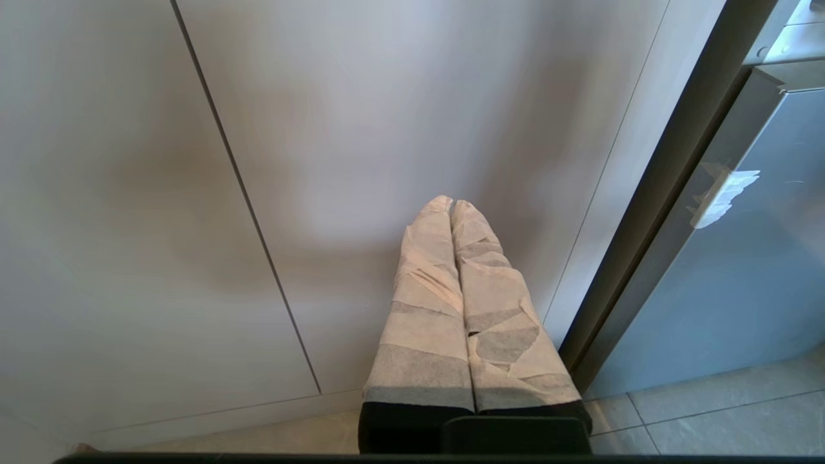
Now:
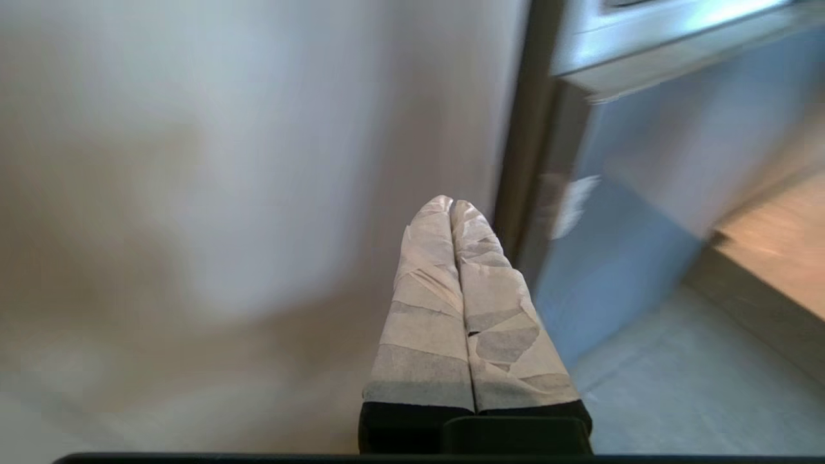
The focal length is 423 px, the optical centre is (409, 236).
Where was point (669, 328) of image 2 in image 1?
[800, 387]
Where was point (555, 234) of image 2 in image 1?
[702, 223]
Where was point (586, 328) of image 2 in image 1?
[699, 350]
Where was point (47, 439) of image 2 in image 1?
[256, 270]
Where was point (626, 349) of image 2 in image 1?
[739, 391]
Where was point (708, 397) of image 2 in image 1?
out of view
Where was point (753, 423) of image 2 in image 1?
out of view
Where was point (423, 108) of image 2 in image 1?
[608, 71]
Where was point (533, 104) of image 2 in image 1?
[712, 92]
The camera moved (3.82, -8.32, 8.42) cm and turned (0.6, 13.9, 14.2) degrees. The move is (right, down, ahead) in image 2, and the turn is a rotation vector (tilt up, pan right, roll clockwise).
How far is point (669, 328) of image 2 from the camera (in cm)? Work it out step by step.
Match in image 1: (800, 387)
Lens distortion: small
Without the rotation = (800, 387) rotated by (-0.6, -13.9, -14.2) degrees = (663, 293)
Shift in y = 293 - 328 = -35 px
Pixels from centre = 293 - 236 = 57 px
Depth = (focal length * move down - pixels from centre * move ahead) / shift = (423 * (-8.32) - 57 * 8.42) / (-35) = (-3519.36 - 479.94) / (-35) = -3999.3 / (-35) = 114.3 cm
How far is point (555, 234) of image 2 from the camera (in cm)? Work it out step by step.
Match in image 1: (702, 223)
Lens distortion: small
Without the rotation = (702, 223) rotated by (-0.6, -13.9, -14.2) degrees = (561, 177)
Shift in y = 177 - 234 = -57 px
Pixels from centre = 177 - 236 = -59 px
Depth = (focal length * move down - pixels from centre * move ahead) / shift = (423 * (-8.32) - (-59) * 8.42) / (-57) = (-3519.36 - (-496.78)) / (-57) = -3022.58 / (-57) = 53.0 cm
